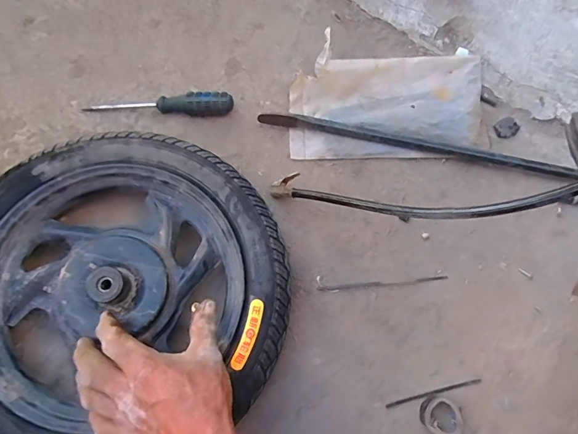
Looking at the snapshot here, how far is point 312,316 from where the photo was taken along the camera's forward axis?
18.90 inches

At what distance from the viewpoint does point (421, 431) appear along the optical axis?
447 millimetres

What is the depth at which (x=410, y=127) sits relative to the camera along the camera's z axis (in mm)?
546

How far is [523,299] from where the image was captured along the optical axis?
50.5cm

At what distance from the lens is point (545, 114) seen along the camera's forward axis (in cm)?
57.2

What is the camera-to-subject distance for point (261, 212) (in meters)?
0.456

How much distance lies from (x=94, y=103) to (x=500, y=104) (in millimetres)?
556

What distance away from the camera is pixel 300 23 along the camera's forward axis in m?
0.599

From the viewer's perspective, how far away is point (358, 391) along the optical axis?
18.10 inches

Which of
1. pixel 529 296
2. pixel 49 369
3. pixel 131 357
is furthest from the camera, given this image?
pixel 529 296

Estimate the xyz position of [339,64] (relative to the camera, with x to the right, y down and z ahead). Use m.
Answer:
(0.068, -0.205, 0.552)

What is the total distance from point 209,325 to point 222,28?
0.429m

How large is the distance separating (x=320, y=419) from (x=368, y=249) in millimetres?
200

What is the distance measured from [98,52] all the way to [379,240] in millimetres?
463

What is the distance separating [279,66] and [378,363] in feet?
1.351

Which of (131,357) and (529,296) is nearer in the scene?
(131,357)

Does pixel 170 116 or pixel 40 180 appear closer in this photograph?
pixel 40 180

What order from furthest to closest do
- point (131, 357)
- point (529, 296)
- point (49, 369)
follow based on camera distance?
point (529, 296) → point (49, 369) → point (131, 357)

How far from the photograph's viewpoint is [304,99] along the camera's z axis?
0.558 metres

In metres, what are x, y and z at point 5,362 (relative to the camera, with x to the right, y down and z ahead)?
(-0.282, 0.144, 0.408)

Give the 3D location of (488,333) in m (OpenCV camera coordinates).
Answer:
(0.238, 0.138, 0.488)

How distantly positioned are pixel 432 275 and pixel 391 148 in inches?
6.72

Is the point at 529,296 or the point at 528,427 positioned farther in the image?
the point at 529,296
